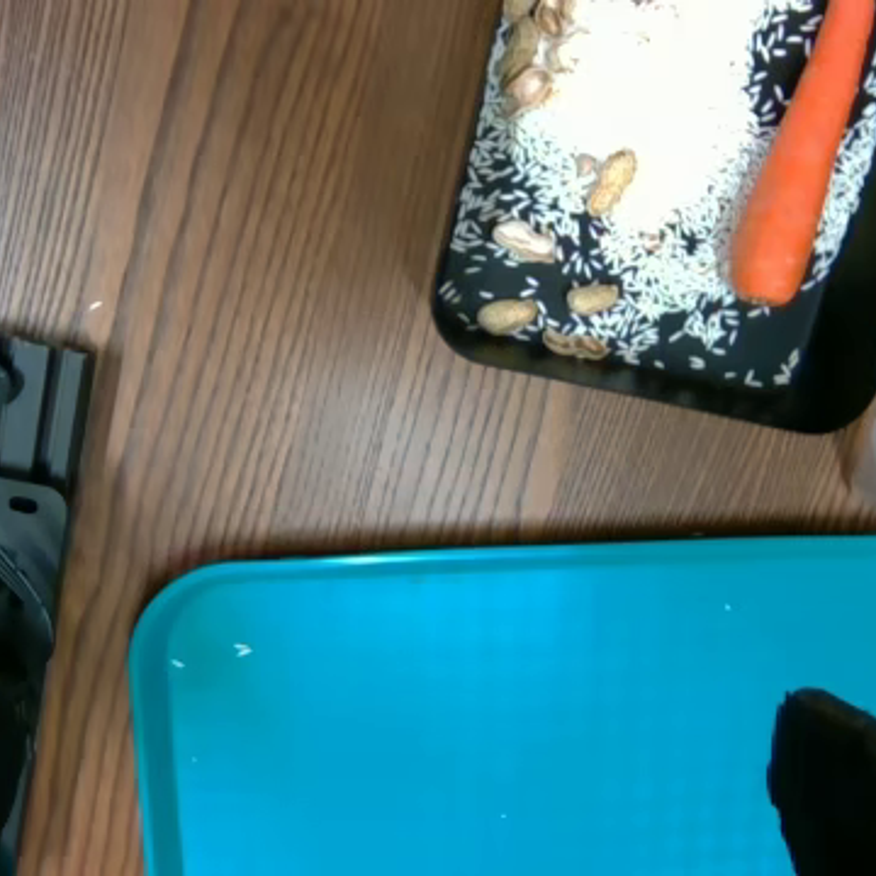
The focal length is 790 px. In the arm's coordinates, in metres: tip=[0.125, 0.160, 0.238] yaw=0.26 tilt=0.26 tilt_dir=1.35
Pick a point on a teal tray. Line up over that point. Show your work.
Teal tray: at (470, 714)
Where the gripper would land: (327, 387)
Error right in the image ≈ 0.065 m
Error up in the image ≈ -0.159 m
Image right, in the arm's axes = (cos(yaw), sin(yaw)) = (cos(0.26), sin(0.26)) = (0.966, 0.257)
Image up, in the arm's axes = (-sin(yaw), cos(yaw)) = (-0.257, 0.966)
Move = error right × image right + error up × image up = 0.065 × (0.966, 0.257) + (-0.159) × (-0.257, 0.966) = (0.104, -0.137) m
Target = tip + move = (0.125, 0.160) + (0.104, -0.137) = (0.229, 0.023) m
Length of the move = √(0.104² + (-0.137)²) = 0.172 m
Already lined up (within 0.02 m)? 0.172 ≥ 0.02, so no
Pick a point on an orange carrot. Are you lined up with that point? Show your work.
Orange carrot: at (772, 244)
Where the gripper would land: (327, 387)
Error right in the image ≈ 0.174 m
Error up in the image ≈ 0.060 m
Image right, in the arm's axes = (cos(yaw), sin(yaw)) = (cos(0.26), sin(0.26)) = (0.966, 0.257)
Image up, in the arm's axes = (-sin(yaw), cos(yaw)) = (-0.257, 0.966)
Move = error right × image right + error up × image up = 0.174 × (0.966, 0.257) + 0.060 × (-0.257, 0.966) = (0.153, 0.103) m
Target = tip + move = (0.125, 0.160) + (0.153, 0.103) = (0.278, 0.263) m
Length of the move = √(0.153² + 0.103²) = 0.184 m
Lined up (within 0.02 m)? 0.184 ≥ 0.02, so no
